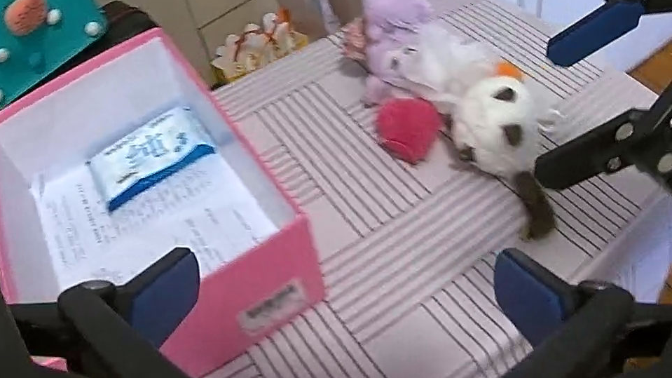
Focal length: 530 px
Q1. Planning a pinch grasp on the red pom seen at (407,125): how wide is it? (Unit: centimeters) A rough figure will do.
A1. About 6 centimetres.

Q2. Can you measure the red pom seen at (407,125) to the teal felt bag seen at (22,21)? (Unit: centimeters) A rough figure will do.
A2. About 71 centimetres.

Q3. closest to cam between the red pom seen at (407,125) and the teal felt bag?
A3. The red pom.

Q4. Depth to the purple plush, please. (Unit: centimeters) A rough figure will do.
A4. About 47 centimetres.

